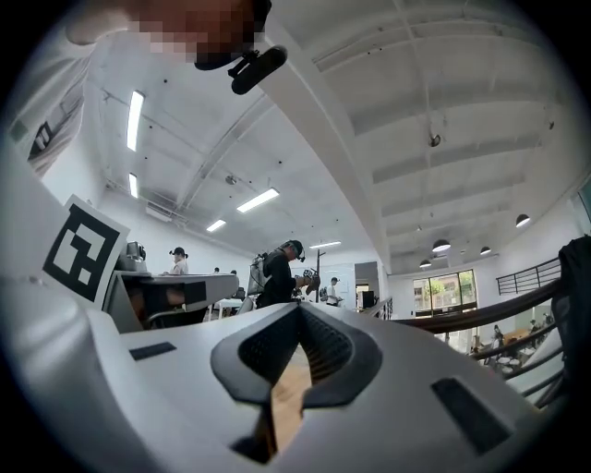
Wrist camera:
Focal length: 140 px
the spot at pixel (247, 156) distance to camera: 265 cm
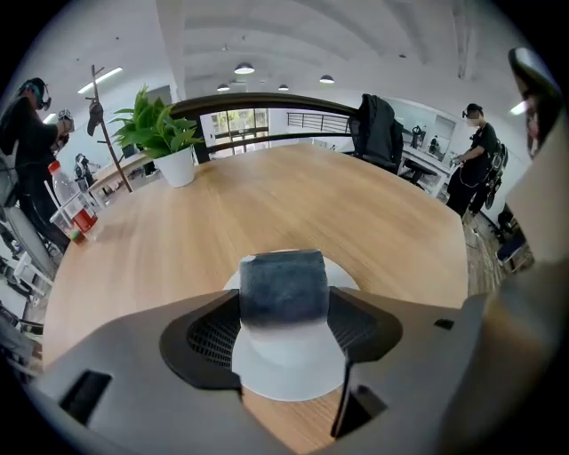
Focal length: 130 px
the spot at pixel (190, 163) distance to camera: 32 cm
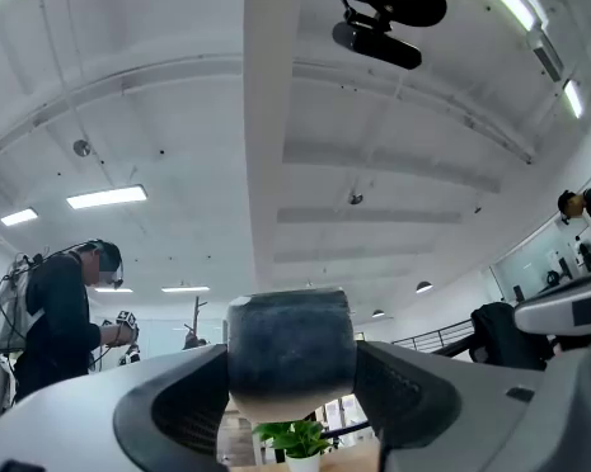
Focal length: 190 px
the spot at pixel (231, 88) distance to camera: 184 cm
